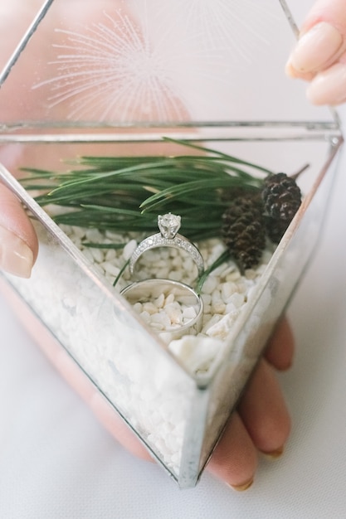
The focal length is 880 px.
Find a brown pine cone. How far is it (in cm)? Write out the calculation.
Position in the image: (245, 230)
Edge pixels: (243, 196), (246, 268)
Apparent span = √((246 - 243)² + (268 - 196)²) = 72 px
True span ≈ 2.0 cm
Distance from the camera = focal length · true span / apparent span = 880 · 2.0 / 72 = 24.4 cm
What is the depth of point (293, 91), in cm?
27.3
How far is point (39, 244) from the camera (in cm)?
23.6
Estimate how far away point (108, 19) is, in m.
0.245
